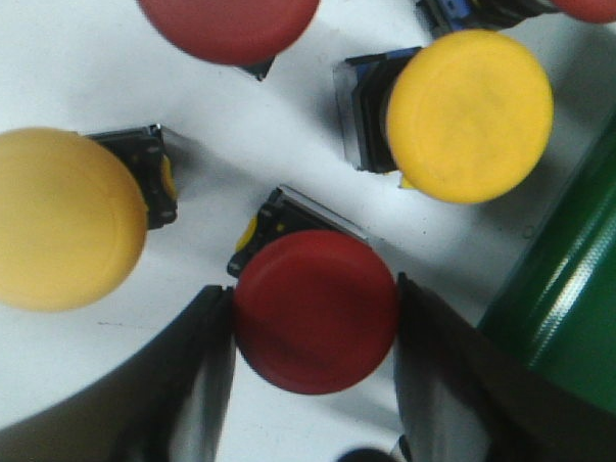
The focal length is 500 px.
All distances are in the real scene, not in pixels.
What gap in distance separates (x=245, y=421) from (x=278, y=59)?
0.139 meters

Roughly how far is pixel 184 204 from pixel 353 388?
3.99 inches

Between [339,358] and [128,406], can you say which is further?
[339,358]

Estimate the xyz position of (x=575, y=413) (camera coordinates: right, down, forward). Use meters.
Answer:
(0.037, 0.025, 0.071)

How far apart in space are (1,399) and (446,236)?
0.176 meters

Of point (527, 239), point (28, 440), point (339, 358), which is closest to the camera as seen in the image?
point (28, 440)

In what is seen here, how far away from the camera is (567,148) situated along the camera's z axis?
0.642 feet

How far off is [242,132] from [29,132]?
8.5 cm

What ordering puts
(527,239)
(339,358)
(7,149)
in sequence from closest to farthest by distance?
(7,149) → (339,358) → (527,239)

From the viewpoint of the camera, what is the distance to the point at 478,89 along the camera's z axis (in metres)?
0.107

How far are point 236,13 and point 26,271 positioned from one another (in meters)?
0.066

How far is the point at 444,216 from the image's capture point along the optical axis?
0.196 metres

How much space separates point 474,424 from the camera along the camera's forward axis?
8.0 cm

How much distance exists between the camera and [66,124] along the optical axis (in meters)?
0.166

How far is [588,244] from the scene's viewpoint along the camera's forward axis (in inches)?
5.12

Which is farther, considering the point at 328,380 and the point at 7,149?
the point at 328,380

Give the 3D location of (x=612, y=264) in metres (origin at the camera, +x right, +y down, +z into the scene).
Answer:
(0.094, 0.010, 0.155)

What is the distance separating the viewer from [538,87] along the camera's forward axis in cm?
10.9

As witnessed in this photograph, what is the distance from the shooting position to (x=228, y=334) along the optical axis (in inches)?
4.62

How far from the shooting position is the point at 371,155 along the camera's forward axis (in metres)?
0.152

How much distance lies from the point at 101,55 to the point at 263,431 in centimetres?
15.2

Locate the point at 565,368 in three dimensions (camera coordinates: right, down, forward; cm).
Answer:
(8.2, 4.4, 16.3)
